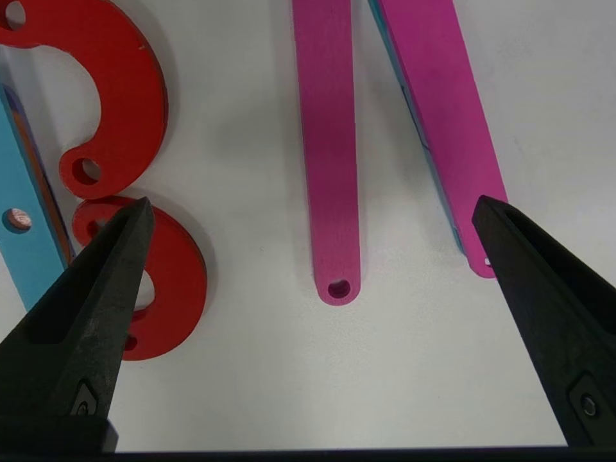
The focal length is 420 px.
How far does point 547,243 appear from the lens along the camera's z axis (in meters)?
0.10

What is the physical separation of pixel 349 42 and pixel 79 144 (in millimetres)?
100

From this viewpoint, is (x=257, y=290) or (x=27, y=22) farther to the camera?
(x=257, y=290)

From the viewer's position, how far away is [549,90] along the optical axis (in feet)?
0.50

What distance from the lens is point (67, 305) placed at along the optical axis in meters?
0.08

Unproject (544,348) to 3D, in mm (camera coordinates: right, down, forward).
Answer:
(51, 26, 93)

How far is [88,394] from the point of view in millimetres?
76

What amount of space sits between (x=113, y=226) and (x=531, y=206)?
156mm

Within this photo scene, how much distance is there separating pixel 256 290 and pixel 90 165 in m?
0.08

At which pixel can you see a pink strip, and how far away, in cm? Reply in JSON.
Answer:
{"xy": [331, 148], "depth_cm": 14.8}

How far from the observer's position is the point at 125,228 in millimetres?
102

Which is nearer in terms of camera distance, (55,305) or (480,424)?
(55,305)

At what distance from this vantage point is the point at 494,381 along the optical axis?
207mm

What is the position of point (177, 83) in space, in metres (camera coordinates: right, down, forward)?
(-0.045, -0.050, 0.139)

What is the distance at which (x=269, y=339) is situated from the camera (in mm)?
184

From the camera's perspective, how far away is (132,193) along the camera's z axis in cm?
15.1

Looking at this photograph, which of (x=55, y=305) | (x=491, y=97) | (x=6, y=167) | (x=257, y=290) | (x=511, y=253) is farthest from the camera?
(x=257, y=290)

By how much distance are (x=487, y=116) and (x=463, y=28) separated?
32 mm
